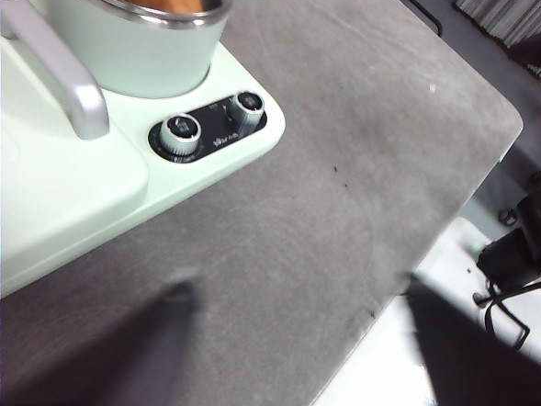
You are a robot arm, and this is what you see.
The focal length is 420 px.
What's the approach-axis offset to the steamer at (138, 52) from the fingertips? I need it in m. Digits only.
0.257
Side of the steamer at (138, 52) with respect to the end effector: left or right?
left
